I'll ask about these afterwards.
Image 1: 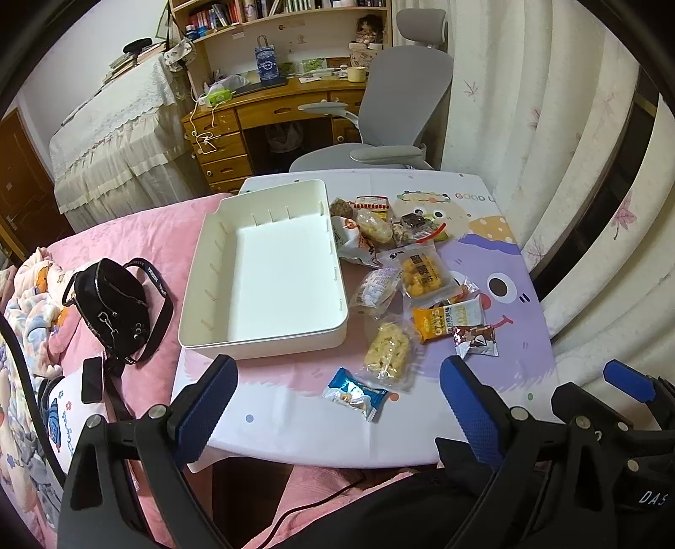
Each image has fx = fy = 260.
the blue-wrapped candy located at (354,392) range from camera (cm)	34.5
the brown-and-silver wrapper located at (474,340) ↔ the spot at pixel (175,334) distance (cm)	65.8
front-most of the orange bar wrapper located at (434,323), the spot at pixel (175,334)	orange bar wrapper located at (434,323)
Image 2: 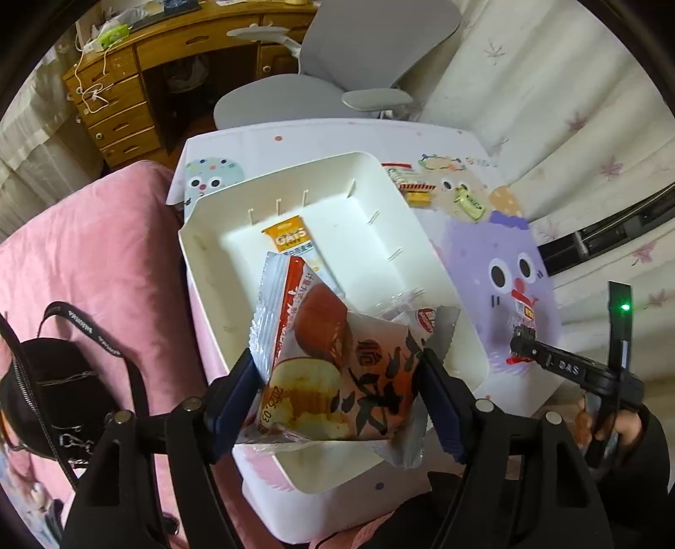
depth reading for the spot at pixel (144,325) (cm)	37.6
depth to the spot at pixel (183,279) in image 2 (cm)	54.4
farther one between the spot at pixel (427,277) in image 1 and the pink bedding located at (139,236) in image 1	pink bedding located at (139,236) in image 1
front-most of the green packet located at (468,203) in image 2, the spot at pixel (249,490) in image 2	spot at pixel (249,490) in image 2
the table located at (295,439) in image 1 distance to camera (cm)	31.5
